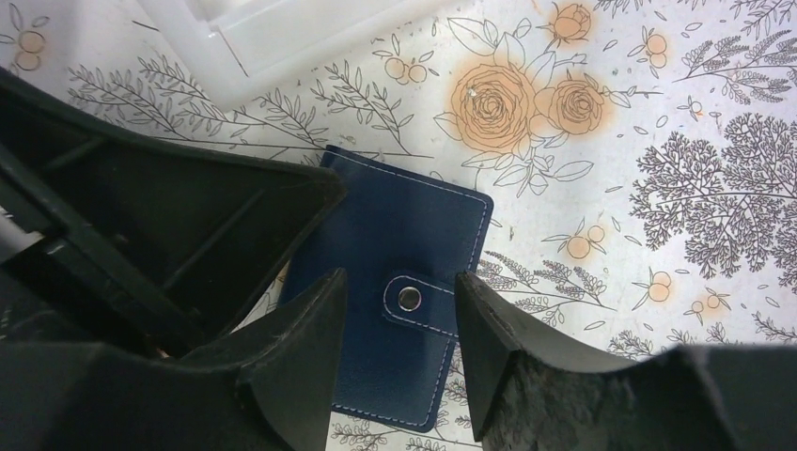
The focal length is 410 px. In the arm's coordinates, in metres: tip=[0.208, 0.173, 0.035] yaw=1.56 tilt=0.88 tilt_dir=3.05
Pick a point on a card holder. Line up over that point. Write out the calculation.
Card holder: at (402, 232)
Spot straight below the gripper: (395, 274)
Offset right in the picture ~ 0.003 m
Offset up in the picture ~ 0.017 m
Picture right, in the arm's axes = (cos(yaw), sin(yaw)) = (cos(1.56), sin(1.56)) = (0.011, 1.000)
Picture up, in the arm's axes = (-sin(yaw), cos(yaw)) = (-1.000, 0.011)
Move = offset right * picture right + offset up * picture up = 0.003 * (0.011, 1.000) + 0.017 * (-1.000, 0.011) = (-0.017, 0.003) m
Target = tip + move = (0.208, 0.173) + (-0.017, 0.003) = (0.191, 0.176) m
Distance to move = sqrt((-0.017)**2 + 0.003**2) = 0.017 m
Lined up already (within 0.02 m)? 0.017 < 0.02, so yes
